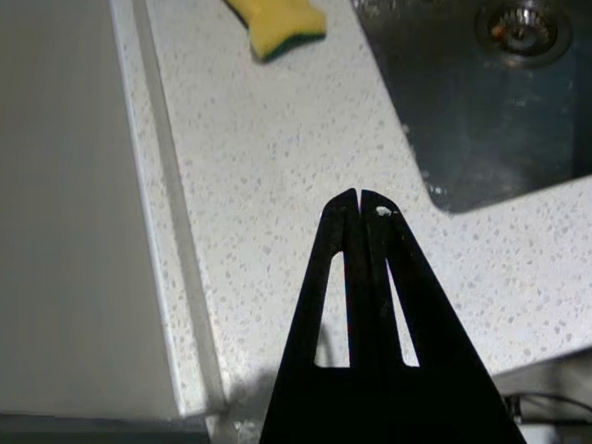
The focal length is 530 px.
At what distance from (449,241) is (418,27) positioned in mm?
420

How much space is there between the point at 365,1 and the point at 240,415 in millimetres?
565

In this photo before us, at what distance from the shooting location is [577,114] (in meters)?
0.594

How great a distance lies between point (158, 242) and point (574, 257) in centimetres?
24.9

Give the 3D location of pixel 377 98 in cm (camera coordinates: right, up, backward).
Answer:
(5.5, 8.3, -35.8)

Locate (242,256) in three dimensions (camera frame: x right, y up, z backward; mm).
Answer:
(-32, -21, -324)

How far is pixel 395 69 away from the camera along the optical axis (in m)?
0.639

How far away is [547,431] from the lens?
0.866 m

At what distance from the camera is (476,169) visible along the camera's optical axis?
1.899 feet

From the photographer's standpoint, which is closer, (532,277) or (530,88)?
(532,277)

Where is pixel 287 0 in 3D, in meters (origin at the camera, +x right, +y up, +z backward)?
(-0.006, 0.152, -0.366)

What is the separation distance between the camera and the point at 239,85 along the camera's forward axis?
14.83 inches

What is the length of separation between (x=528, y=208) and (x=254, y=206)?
0.571ft

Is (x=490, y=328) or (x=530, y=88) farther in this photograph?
(x=530, y=88)

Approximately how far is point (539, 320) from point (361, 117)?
0.169m

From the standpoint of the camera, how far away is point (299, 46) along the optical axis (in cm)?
38.2

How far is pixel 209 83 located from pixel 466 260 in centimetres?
21.4

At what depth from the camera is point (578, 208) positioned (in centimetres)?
33.0

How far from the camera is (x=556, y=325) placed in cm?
30.3

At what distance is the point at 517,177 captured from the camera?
1.874 feet

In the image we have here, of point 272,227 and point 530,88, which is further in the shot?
point 530,88
